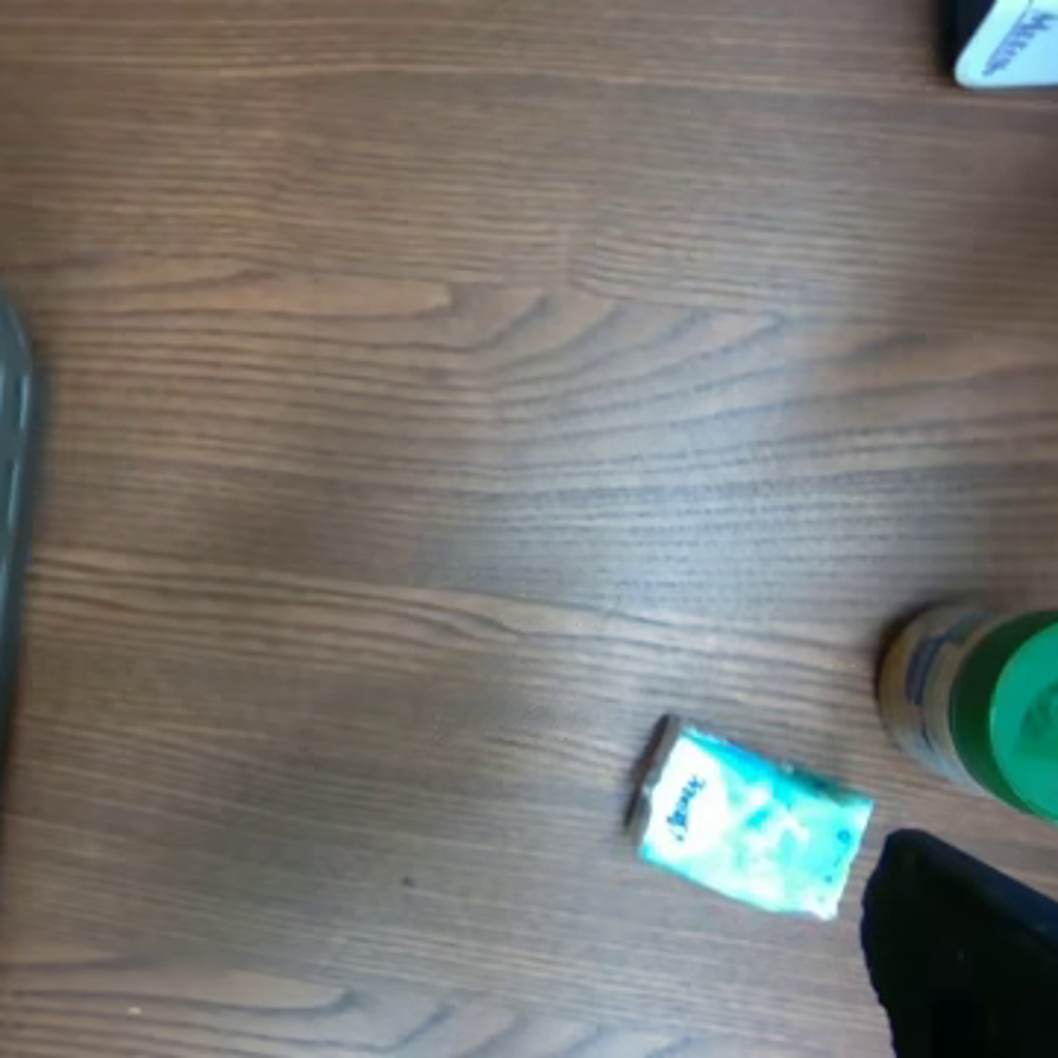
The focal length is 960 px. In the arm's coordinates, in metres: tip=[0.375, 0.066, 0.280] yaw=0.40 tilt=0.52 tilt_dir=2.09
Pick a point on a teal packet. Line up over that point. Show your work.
Teal packet: at (745, 824)
Where the gripper would land: (457, 658)
Gap right in the picture: about 0.104 m
Gap up in the picture: about -0.056 m
Picture right, in the arm's axes = (cos(yaw), sin(yaw)) = (cos(0.40), sin(0.40)) = (0.921, 0.389)
Picture up, in the arm's axes = (-sin(yaw), cos(yaw)) = (-0.389, 0.921)
Move = gap right * picture right + gap up * picture up = 0.104 * (0.921, 0.389) + (-0.056) * (-0.389, 0.921) = (0.118, -0.011) m
New position = tip + move = (0.375, 0.066) + (0.118, -0.011) = (0.493, 0.055) m
Distance to move = sqrt(0.118^2 + (-0.011)^2) = 0.119 m
Lined up already (within 0.02 m)? 0.119 >= 0.02, so no
